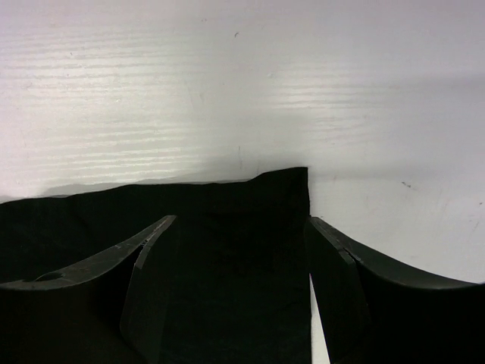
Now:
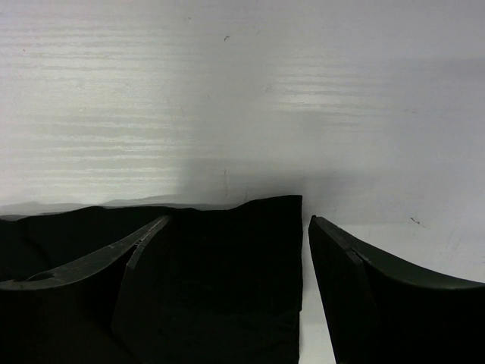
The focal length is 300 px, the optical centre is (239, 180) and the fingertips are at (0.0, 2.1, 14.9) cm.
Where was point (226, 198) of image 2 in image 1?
[241, 171]
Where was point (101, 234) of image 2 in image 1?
[136, 209]
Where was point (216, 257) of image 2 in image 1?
[235, 225]
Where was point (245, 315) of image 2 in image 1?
[262, 277]
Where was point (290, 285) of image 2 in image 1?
[301, 249]
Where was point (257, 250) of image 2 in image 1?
[270, 217]
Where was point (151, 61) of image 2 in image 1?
[175, 57]
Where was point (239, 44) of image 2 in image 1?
[247, 40]
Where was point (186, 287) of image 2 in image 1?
[209, 254]
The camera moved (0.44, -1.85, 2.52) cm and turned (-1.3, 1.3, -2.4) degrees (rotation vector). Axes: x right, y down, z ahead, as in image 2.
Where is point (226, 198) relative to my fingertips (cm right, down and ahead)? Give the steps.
Match in image 1: (241, 171)
Lens distortion: small
Without the rotation = (241, 171) rotated by (1.3, -1.3, 2.4) degrees = (235, 164)
Shift in y = 164 - 198 = -34 px
Pixels from centre = 164 - 180 = -16 px
Depth = (focal length * move down - pixels from centre * move ahead) / shift = (300 * (-1.85) - (-16) * 2.52) / (-34) = (-555 - (-40.32)) / (-34) = -514.68 / (-34) = 15.1 cm
Right of the camera = (x - centre x) * depth / focal length = (226 - 239) * 15.1 / 300 = -0.7 cm
Down from the camera = (y - centre y) * depth / focal length = (198 - 180) * 15.1 / 300 = 0.9 cm
From the fingertips = (right, down, depth) - fingertips = (-0.7, 0.9, 15.1) - (0.0, 2.1, 14.9) = (-0.7, -1.2, 0.2) cm
Between the fingers? maybe
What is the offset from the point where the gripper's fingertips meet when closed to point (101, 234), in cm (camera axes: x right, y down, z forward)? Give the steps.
Match in image 1: (136, 209)
Lens distortion: small
Without the rotation = (136, 209) rotated by (1.3, -1.3, 2.4) degrees = (128, 198)
Shift in y = 198 - 234 = -36 px
Pixels from centre = 198 - 180 = 18 px
Depth = (focal length * move down - pixels from centre * move ahead) / shift = (300 * (-1.85) - 18 * 2.52) / (-36) = (-555 - 45.36) / (-36) = -600.36 / (-36) = 16.7 cm
Right of the camera = (x - centre x) * depth / focal length = (101 - 239) * 16.7 / 300 = -7.7 cm
Down from the camera = (y - centre y) * depth / focal length = (234 - 180) * 16.7 / 300 = 3.0 cm
From the fingertips = (right, down, depth) - fingertips = (-7.7, 3.0, 16.7) - (0.0, 2.1, 14.9) = (-7.7, 0.9, 1.8) cm
Between the fingers? no
